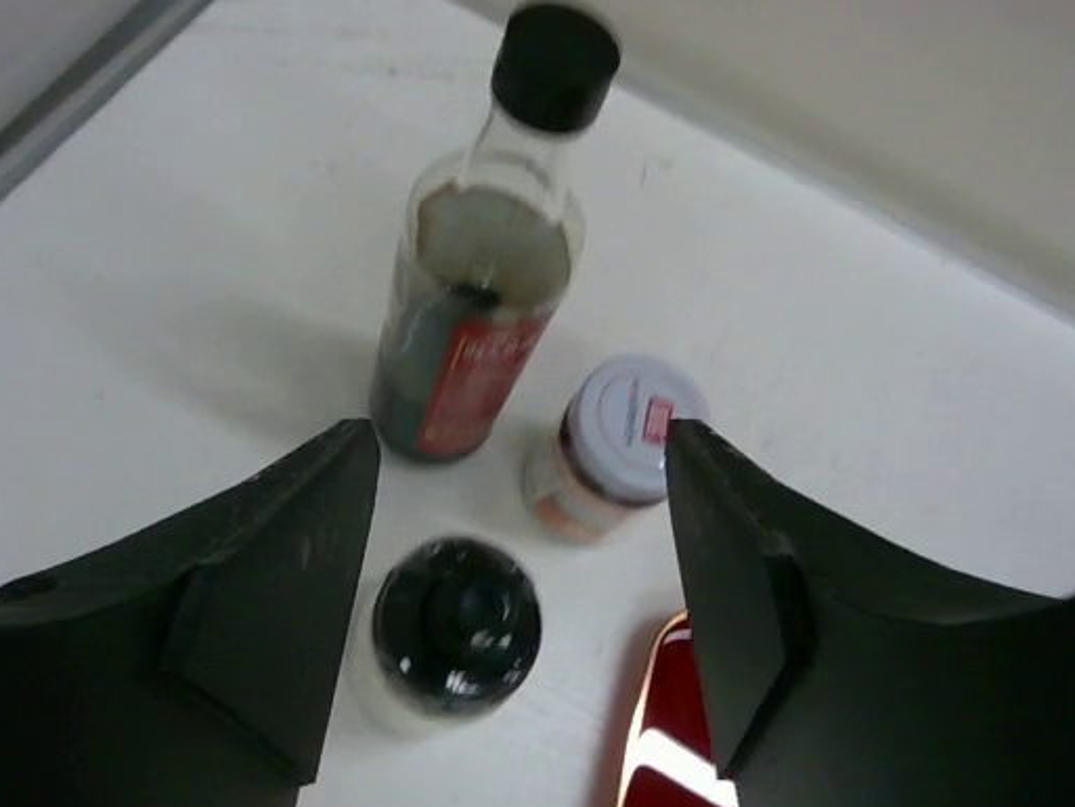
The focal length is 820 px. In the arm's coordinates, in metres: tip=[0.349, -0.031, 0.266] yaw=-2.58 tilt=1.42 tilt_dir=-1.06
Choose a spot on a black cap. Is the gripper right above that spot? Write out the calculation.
Black cap: at (556, 63)
Where the gripper would land: (407, 601)
Gap right in the picture ≈ 0.009 m
Gap up in the picture ≈ 0.104 m
Picture right, in the arm's axes = (cos(yaw), sin(yaw)) = (cos(-2.58), sin(-2.58)) = (-0.846, -0.533)
Picture up, in the arm's axes = (-sin(yaw), cos(yaw)) = (0.533, -0.846)
Move = gap right · picture right + gap up · picture up = 0.009 · (-0.846, -0.533) + 0.104 · (0.533, -0.846) = (0.048, -0.093) m
New position = tip + move = (0.349, -0.031) + (0.048, -0.093) = (0.397, -0.124) m
Length of the move = √(0.048² + (-0.093)²) = 0.105 m
Lined up (within 0.02 m)? 0.105 ≥ 0.02, so no
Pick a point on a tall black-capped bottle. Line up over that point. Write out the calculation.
Tall black-capped bottle: at (491, 242)
Where the gripper would land: (407, 601)
Gap right in the picture ≈ 0.009 m
Gap up in the picture ≈ 0.099 m
Picture right, in the arm's axes = (cos(yaw), sin(yaw)) = (cos(-2.58), sin(-2.58)) = (-0.846, -0.533)
Picture up, in the arm's axes = (-sin(yaw), cos(yaw)) = (0.533, -0.846)
Move = gap right · picture right + gap up · picture up = 0.009 · (-0.846, -0.533) + 0.099 · (0.533, -0.846) = (0.045, -0.089) m
New position = tip + move = (0.349, -0.031) + (0.045, -0.089) = (0.394, -0.120) m
Length of the move = √(0.045² + (-0.089)²) = 0.100 m
Lined up before moving (within 0.02 m)? 0.100 ≥ 0.02, so no
